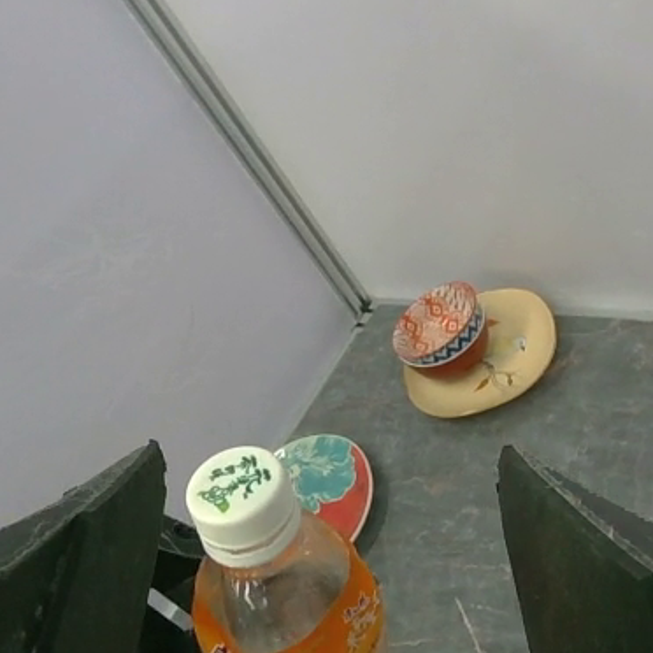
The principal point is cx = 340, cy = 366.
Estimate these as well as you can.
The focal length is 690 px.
**Question:** Compute the position of the orange bottle relative to the camera in centimeters. Axis convention: x right, y down, z forward.
**Answer:** (-1.6, 7.2, 20.9)

